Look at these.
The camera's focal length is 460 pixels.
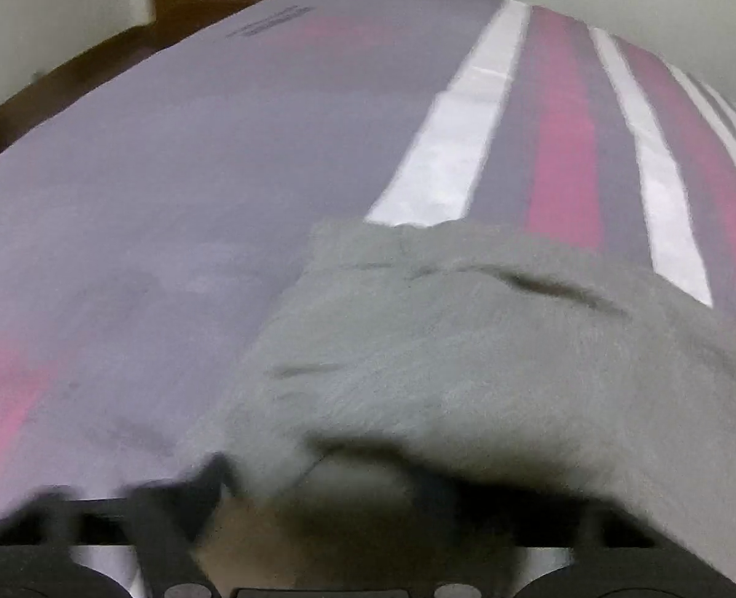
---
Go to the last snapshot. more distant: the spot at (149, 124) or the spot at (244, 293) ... The spot at (149, 124)
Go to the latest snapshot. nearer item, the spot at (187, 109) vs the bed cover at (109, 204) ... The bed cover at (109, 204)
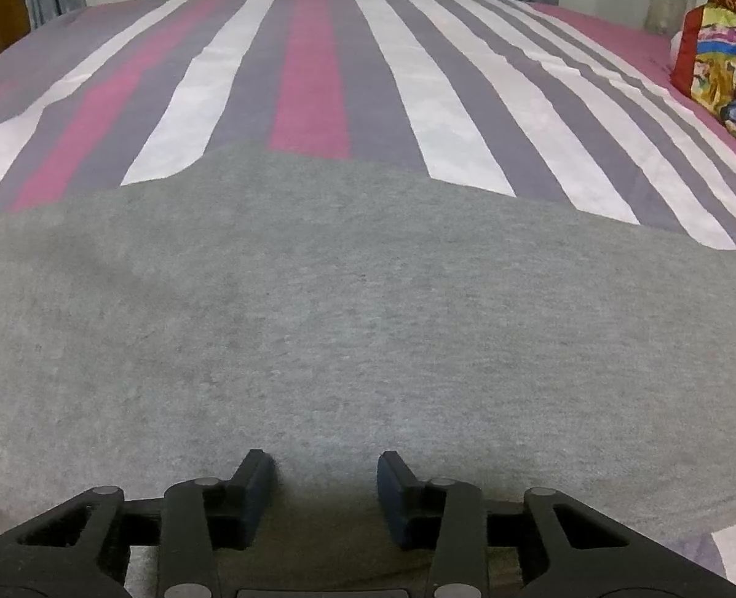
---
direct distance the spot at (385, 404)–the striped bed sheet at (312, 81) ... 33.9 cm
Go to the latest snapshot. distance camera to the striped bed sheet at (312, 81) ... 39.5 cm
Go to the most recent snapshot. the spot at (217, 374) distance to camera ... 16.9 cm
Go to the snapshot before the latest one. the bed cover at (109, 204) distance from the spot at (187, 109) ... 13.4 cm
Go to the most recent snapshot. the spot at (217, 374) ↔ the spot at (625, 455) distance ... 16.8 cm
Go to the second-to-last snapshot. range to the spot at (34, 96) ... 156.9 cm
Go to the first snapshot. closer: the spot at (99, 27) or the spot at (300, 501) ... The spot at (300, 501)
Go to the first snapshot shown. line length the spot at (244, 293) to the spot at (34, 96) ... 219.5 cm
